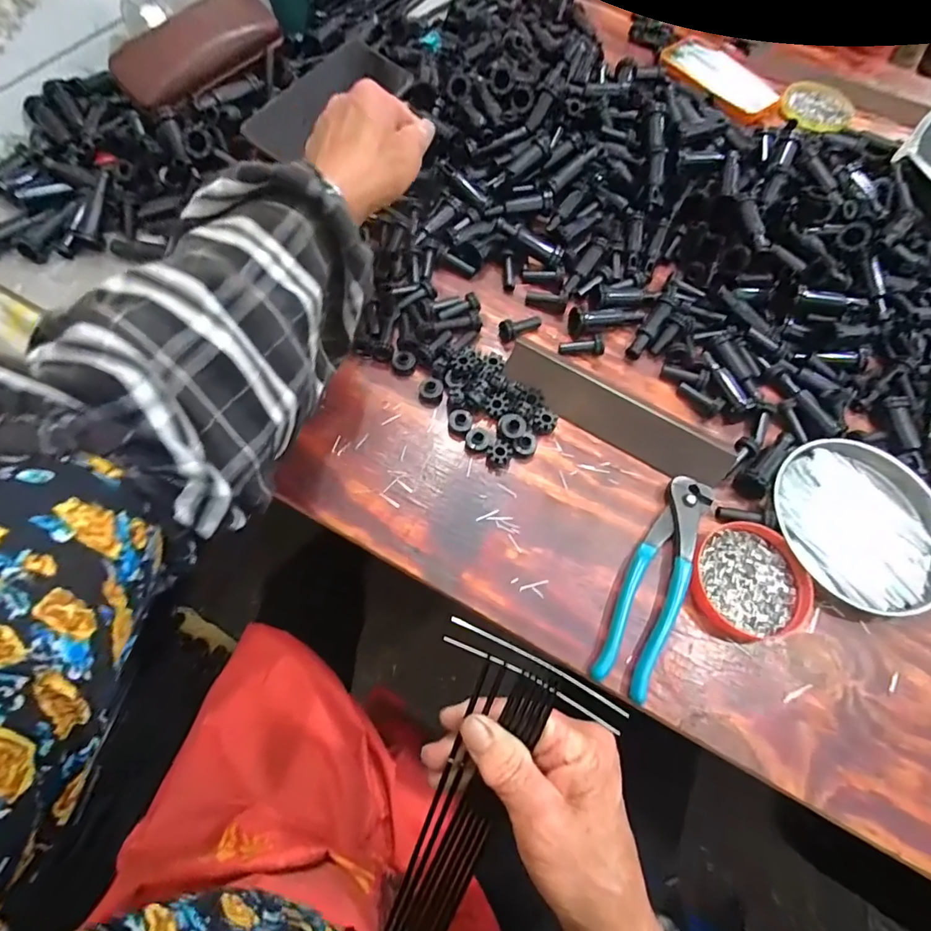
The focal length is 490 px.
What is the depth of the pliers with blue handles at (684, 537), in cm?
34.6
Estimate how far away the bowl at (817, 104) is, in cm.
58.9
